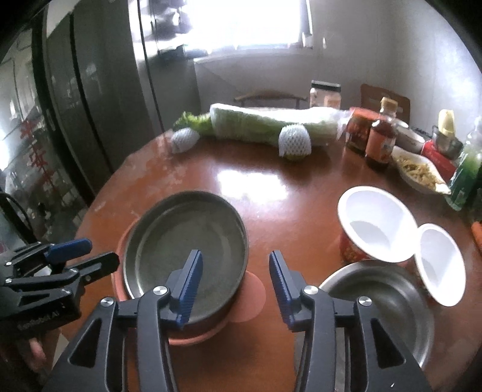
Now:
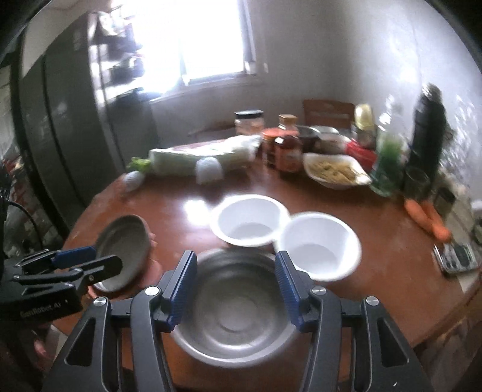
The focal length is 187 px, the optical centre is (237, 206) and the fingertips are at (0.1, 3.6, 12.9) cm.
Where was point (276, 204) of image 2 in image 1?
[397, 204]
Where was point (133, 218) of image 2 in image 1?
[206, 196]
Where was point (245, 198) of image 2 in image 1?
[364, 189]
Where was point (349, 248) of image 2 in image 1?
[451, 270]
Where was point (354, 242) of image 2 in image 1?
[460, 265]
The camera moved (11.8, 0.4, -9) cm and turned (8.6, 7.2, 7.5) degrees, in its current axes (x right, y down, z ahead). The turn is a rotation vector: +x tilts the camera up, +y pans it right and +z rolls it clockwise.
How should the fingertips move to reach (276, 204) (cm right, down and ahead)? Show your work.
Same point in image 1: (397, 204)
Lens distortion: too large to triangulate
Depth ≈ 28.0 cm
Right of the camera = (x - centre x) * depth / focal length = (276 - 237) * 28.0 / 187 = 5.8 cm
Down from the camera = (y - centre y) * depth / focal length = (204 - 206) * 28.0 / 187 = -0.3 cm
From the fingertips = (right, down, depth) - fingertips = (5.8, -0.3, 28.0) - (0.1, 3.6, 12.9) = (5.7, -3.9, 15.1) cm
Would the fingertips close on that exact spot? no
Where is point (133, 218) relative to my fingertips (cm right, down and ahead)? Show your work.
Same point in image 1: (206, 196)
Lens distortion: too large to triangulate
Depth ≈ 27.7 cm
Right of the camera ≈ -17.4 cm
Down from the camera ≈ 1.9 cm
From the fingertips = (right, down, depth) - fingertips = (-17.4, 1.9, 27.7) - (0.1, 3.6, 12.9) = (-17.5, -1.7, 14.8) cm
Would the fingertips close on that exact spot? no
